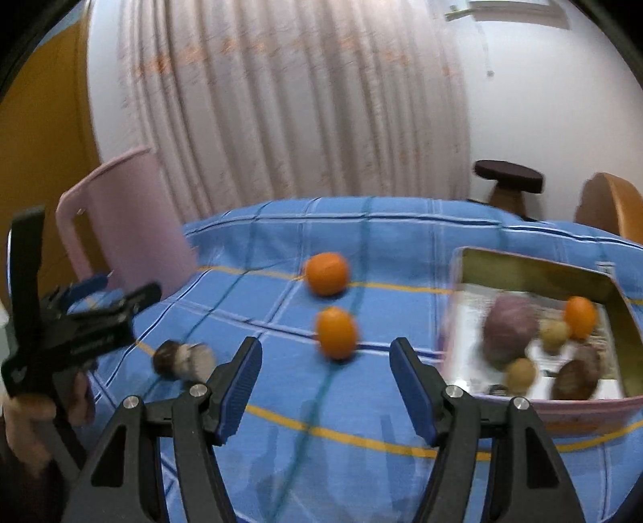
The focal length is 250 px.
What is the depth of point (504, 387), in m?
0.126
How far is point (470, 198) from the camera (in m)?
2.077
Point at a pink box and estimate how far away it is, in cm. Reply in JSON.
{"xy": [535, 265], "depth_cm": 16.8}
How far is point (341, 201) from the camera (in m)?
0.303
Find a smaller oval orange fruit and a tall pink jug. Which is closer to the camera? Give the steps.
Smaller oval orange fruit: pixel (337, 332), depth ≈ 17.3 cm
Tall pink jug: pixel (133, 225), depth ≈ 24.8 cm
Compare the depths: 17.3 < 24.8
Answer: smaller oval orange fruit
